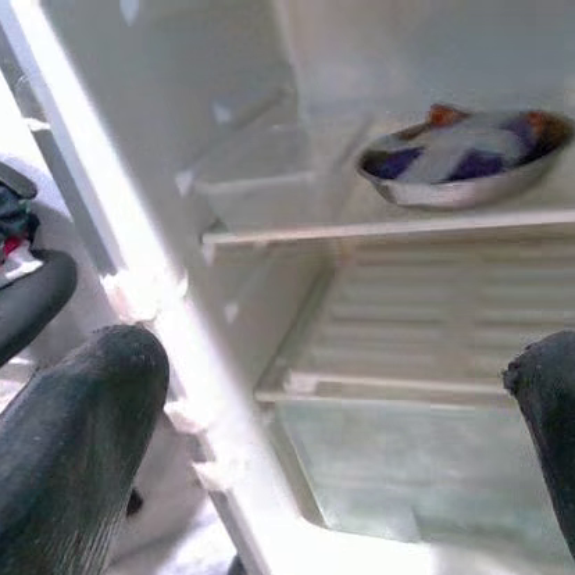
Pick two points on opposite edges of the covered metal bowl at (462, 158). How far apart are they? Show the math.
True span ≈ 15.0 cm
Opposite edges: (360, 153), (553, 163)
Span in pixels = √((553 - 360)² + (163 - 153)²) = 193 px
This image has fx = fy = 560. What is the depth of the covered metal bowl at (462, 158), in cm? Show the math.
Distance = focal length × true span / span in pixels = 560 × 15.0 / 193 = 43.5 cm
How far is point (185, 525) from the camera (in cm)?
103.9
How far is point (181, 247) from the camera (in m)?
0.451
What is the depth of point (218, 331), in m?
0.501
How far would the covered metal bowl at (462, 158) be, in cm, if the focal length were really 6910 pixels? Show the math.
Distance = focal length × true span / span in pixels = 6910 × 15.0 / 193 = 537.0 cm
